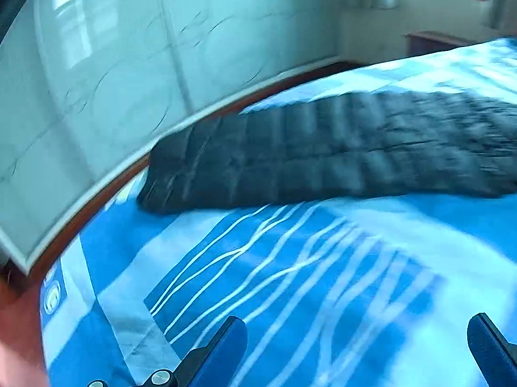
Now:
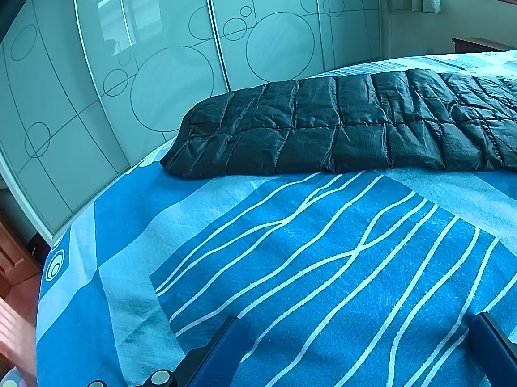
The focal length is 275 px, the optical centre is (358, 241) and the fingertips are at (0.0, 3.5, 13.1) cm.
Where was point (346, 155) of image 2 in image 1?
[288, 188]
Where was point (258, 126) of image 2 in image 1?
[216, 163]
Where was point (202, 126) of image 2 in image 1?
[167, 162]
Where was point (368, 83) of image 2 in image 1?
[309, 112]
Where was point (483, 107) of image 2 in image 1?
[408, 130]
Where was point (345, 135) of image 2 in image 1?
[288, 169]
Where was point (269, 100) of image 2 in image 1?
[224, 135]
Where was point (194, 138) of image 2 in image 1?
[163, 175]
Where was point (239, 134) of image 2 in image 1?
[201, 172]
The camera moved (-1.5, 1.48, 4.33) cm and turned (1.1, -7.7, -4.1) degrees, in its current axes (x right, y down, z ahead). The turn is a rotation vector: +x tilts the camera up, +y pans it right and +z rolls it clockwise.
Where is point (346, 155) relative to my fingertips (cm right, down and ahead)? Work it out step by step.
In image 1: (288, 188)
Lens distortion: small
Corrected for the turn = (288, 188) rotated by (-1.1, 7.7, 4.1) degrees = (330, 191)
Disparity in y = 191 − 155 = 36 px
Pixels from centre = 191 − 241 = -50 px
Depth = (focal length × move down − pixels from centre × move ahead) ÷ disparity = (275 × 1.48 − (-50) × 4.33) ÷ 36 = (407 − (-216.5)) ÷ 36 = 623.5 ÷ 36 = 17.3 cm
Right of the camera ≈ -0.8 cm
Down from the camera ≈ -5.6 cm
From the fingertips = (right, down, depth) − fingertips = (-0.8, -5.6, 17.3) − (0.0, 3.5, 13.1) = (-0.8, -9.1, 4.2) cm
If I closed now, would that point be between the fingertips? no
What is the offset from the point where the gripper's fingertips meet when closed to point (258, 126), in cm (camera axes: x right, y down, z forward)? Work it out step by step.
In image 1: (216, 163)
Lens distortion: large, but it mostly cancels out here
Corrected for the turn = (216, 163) rotated by (-1.1, 7.7, 4.1) degrees = (266, 165)
Disparity in y = 165 − 126 = 39 px
Pixels from centre = 165 − 241 = -76 px
Depth = (focal length × move down − pixels from centre × move ahead) ÷ disparity = (275 × 1.48 − (-76) × 4.33) ÷ 39 = (407 − (-329.08)) ÷ 39 = 736.08 ÷ 39 = 18.9 cm
Right of the camera ≈ -7.8 cm
Down from the camera ≈ -8.9 cm
From the fingertips = (right, down, depth) − fingertips = (-7.8, -8.9, 18.9) − (0.0, 3.5, 13.1) = (-7.8, -12.4, 5.8) cm
If I closed now, would that point be between the fingertips? no
